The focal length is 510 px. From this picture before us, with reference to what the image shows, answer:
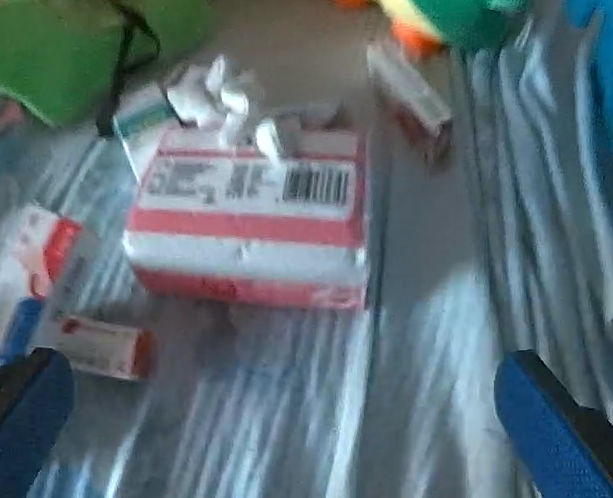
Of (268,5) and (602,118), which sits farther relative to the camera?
(268,5)

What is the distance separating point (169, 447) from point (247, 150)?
14.8 cm

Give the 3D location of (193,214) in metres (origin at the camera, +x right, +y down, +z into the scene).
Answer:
(-0.052, -0.016, 0.233)

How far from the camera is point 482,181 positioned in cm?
28.1

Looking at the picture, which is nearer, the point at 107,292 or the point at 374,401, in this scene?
the point at 374,401

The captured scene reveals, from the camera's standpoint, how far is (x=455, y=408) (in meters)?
0.217

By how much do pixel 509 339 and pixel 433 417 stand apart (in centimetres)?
5.1

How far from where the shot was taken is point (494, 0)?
0.289 m

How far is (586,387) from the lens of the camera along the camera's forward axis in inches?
8.19

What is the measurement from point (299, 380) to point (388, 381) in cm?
4.1

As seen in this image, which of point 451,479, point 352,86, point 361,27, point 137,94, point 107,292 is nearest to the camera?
point 451,479

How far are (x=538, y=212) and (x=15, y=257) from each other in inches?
10.91

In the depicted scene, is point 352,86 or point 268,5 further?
point 268,5

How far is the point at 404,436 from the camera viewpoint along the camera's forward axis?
0.213 metres

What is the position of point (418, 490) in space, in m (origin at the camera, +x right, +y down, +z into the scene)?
(0.048, 0.104, 0.198)

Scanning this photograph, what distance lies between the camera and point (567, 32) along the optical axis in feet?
1.164

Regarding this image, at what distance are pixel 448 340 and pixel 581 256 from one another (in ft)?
0.287

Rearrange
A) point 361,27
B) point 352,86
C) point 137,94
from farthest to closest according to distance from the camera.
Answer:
point 361,27 → point 352,86 → point 137,94

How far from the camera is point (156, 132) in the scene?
0.935 ft

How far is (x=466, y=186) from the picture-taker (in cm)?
28.0

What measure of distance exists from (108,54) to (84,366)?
21.5cm

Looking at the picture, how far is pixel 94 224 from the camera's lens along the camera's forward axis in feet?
0.956

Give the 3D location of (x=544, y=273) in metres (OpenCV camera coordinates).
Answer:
(0.122, 0.015, 0.242)
